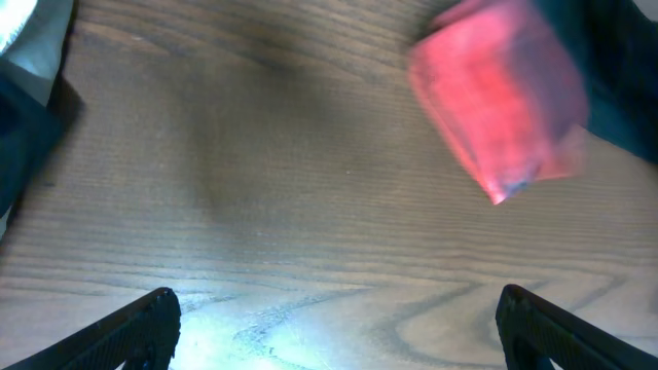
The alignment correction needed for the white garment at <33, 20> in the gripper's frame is 18.2 centimeters left and 7.4 centimeters up.
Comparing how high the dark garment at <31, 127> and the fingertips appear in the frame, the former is higher.
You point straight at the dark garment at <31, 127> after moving 16.9 centimeters left and 1.9 centimeters up.
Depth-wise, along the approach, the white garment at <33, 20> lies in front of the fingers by 15.5 centimeters.
